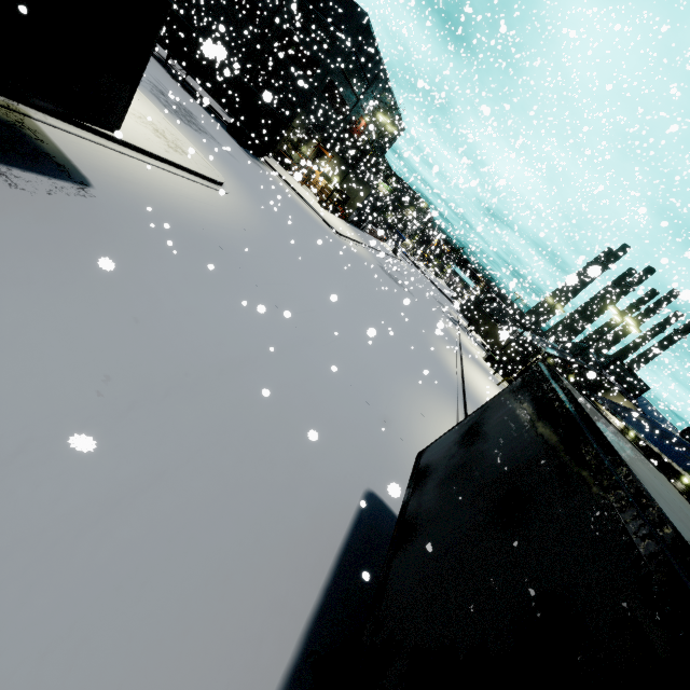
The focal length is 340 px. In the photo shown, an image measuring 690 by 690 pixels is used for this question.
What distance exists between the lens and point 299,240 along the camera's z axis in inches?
749

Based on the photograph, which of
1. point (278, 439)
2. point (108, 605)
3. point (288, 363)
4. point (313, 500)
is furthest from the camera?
point (288, 363)

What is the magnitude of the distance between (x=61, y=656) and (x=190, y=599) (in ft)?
3.63

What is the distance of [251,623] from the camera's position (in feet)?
12.8

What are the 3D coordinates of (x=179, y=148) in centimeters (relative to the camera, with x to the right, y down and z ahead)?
(-699, -831, 1456)

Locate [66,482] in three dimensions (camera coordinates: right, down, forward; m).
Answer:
(-2.93, 1.44, 3.62)

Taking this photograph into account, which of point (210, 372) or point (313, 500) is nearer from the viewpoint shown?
point (313, 500)

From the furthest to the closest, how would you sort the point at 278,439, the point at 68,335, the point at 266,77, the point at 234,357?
the point at 266,77 > the point at 234,357 > the point at 278,439 > the point at 68,335

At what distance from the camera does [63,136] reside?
8.87 m

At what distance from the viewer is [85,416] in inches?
167

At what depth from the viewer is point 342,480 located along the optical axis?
6.85 m

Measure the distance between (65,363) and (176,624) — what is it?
342cm

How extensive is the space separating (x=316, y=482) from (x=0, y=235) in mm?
6417

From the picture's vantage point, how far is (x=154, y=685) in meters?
3.03

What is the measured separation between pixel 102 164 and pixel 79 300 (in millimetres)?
6127

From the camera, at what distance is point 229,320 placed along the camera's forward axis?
812 cm

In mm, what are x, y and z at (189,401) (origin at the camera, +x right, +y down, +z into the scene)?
(-2508, 911, 5555)

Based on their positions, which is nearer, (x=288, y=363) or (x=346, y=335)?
(x=288, y=363)

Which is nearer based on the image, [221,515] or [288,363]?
[221,515]

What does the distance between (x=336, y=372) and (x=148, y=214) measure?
21.8ft

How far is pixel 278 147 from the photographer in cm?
2991

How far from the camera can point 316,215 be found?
30.5 meters

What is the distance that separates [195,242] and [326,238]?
659 inches
